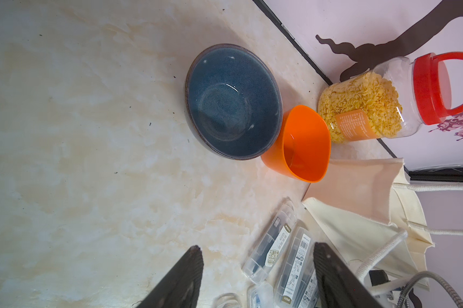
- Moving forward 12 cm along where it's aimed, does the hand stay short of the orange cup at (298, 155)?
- yep
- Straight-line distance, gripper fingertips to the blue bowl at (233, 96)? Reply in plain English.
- The separation between the fingertips and the blue bowl at (233, 96) measures 0.240 m.
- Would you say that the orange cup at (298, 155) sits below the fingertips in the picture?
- Nope.
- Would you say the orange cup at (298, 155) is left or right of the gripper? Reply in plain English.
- The orange cup at (298, 155) is positioned to the gripper's right.
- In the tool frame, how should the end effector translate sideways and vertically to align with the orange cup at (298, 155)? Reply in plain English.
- In the gripper's own frame, pointing the fingers straight at the orange cup at (298, 155) calls for a shift of 0.084 m to the right and 0.075 m down.
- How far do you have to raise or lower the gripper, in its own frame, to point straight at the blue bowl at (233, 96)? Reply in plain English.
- The TCP, moving up or down in the gripper's own frame to center on the blue bowl at (233, 96), needs to go 0.036 m up.
